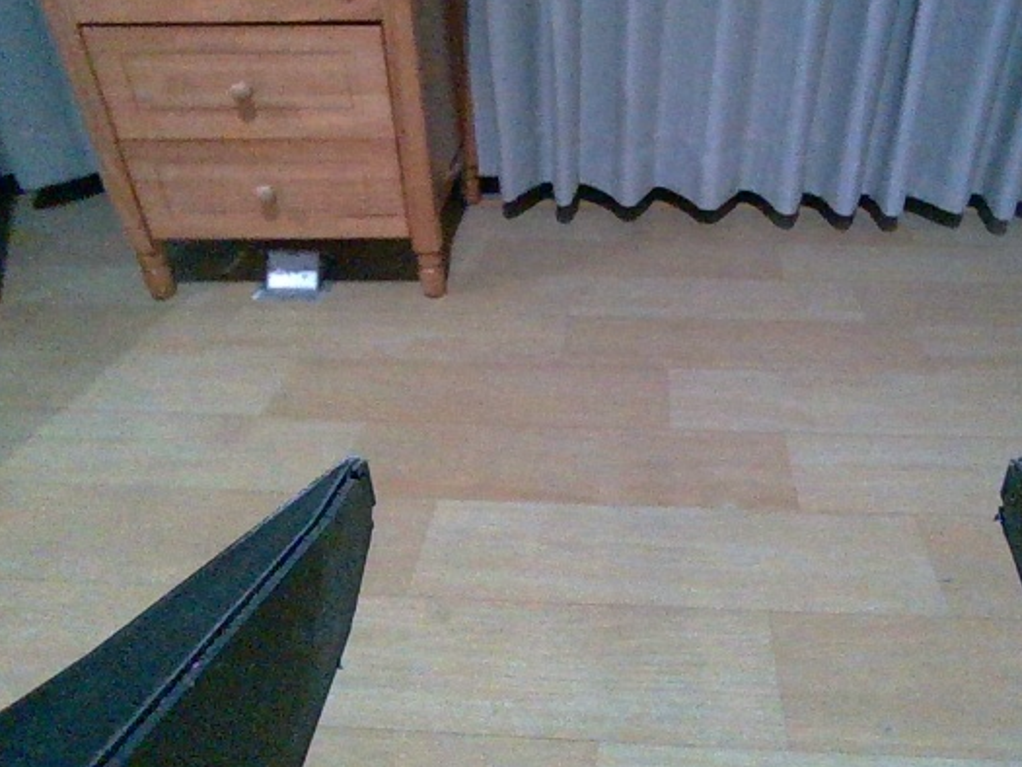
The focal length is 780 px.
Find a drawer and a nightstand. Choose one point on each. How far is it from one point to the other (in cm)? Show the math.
Drawer: at (176, 80), depth ~ 100.6 cm
Nightstand: at (271, 80), depth ~ 100.6 cm
Offset across the image ~ 12.6 cm
Depth offset = 100.6 - 100.6 = 0.0 cm
Distance = sqrt(offset across the image**2 + depth offset**2) = sqrt(12.6**2 + 0.0**2) = 12.6 cm
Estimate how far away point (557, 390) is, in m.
1.00
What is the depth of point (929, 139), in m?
1.34
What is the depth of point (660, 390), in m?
1.00
